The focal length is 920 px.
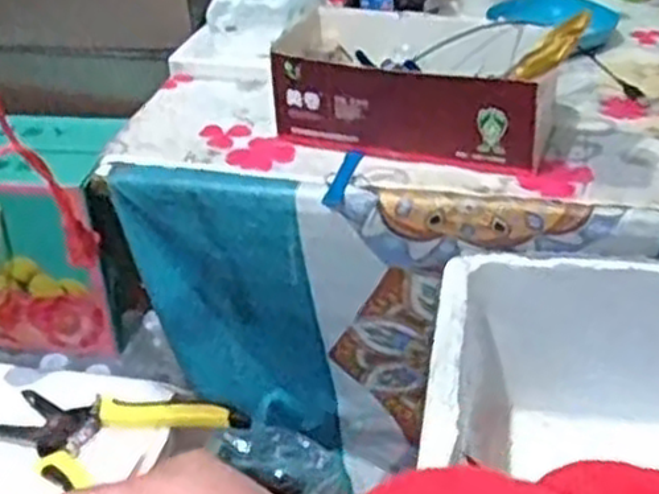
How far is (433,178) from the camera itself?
0.82 meters

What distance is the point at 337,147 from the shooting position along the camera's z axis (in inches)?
33.59

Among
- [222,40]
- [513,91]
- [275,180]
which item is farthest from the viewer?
[222,40]

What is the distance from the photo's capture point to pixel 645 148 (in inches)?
32.39

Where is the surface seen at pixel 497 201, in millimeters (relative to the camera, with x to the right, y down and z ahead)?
(144, -39, 778)

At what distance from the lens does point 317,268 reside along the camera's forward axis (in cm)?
85.3

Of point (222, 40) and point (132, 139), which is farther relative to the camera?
point (222, 40)

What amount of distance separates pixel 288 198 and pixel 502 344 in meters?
0.24

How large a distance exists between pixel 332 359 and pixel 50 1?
505 mm

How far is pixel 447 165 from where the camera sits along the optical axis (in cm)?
81.8

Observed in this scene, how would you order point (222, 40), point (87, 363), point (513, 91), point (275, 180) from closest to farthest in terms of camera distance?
point (513, 91) < point (275, 180) < point (222, 40) < point (87, 363)

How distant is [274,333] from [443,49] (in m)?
0.33

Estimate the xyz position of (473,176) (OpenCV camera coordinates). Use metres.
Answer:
(0.128, -0.063, 0.806)

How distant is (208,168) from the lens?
851 mm

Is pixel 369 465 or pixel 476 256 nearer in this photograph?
pixel 476 256

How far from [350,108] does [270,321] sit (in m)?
0.24

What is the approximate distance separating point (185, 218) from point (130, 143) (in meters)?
0.10

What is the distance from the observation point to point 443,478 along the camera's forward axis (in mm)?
315

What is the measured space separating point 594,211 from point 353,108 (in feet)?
0.76

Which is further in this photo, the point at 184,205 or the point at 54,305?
the point at 54,305

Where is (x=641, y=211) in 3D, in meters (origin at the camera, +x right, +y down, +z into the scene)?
(0.259, -0.029, 0.749)

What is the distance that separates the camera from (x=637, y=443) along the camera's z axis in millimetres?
899

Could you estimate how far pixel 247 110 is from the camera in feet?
3.09
